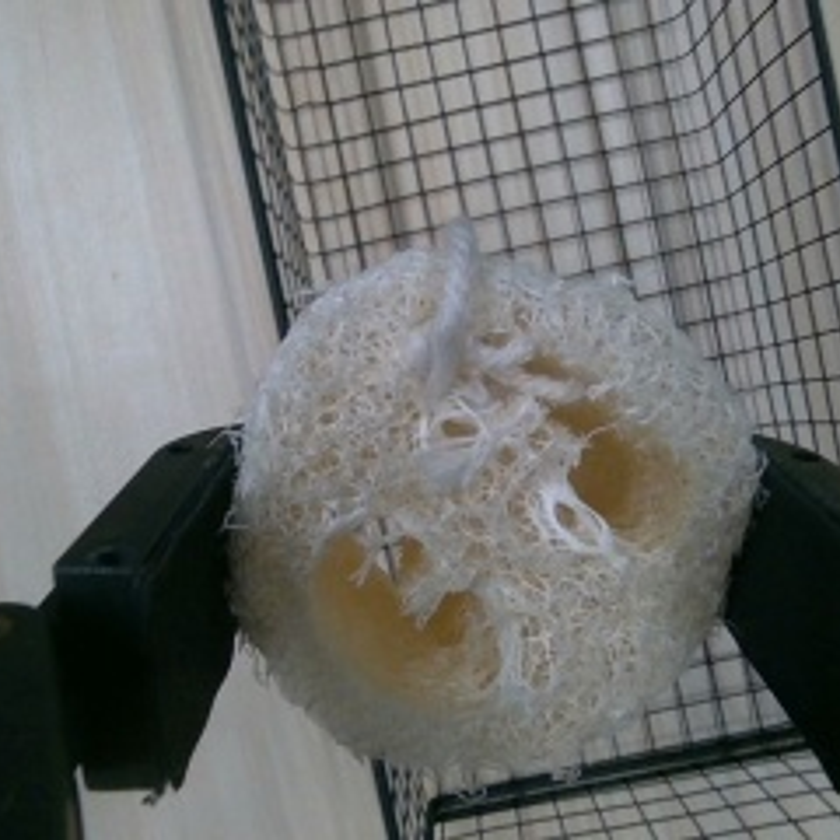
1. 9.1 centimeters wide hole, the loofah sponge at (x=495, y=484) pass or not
Yes
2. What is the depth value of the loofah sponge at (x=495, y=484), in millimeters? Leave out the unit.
69
